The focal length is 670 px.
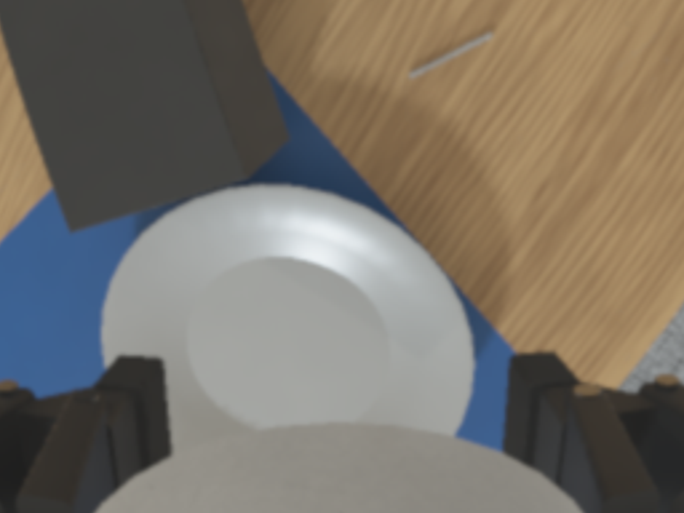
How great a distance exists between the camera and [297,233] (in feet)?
1.102

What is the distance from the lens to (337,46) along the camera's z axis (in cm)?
31.4

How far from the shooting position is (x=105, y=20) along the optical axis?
22.7 cm

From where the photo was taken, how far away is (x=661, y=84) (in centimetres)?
30.5
